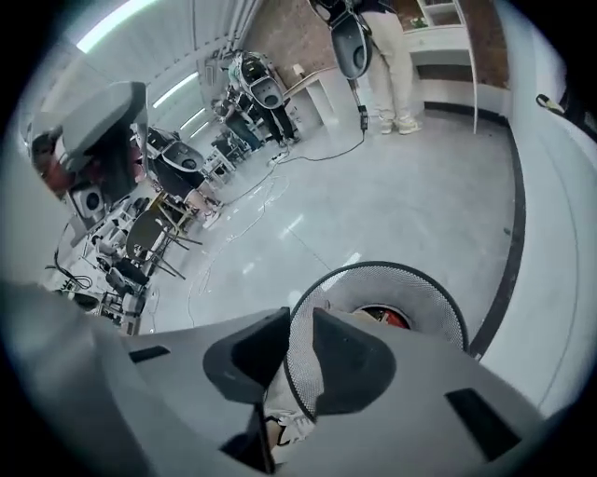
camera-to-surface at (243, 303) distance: 60.2 centimeters.
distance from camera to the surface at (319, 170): 97.1 centimeters.
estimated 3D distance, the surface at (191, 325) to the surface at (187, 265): 78.5 centimeters.
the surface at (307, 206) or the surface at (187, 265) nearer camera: The surface at (307, 206).
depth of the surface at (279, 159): 159.3 centimeters.
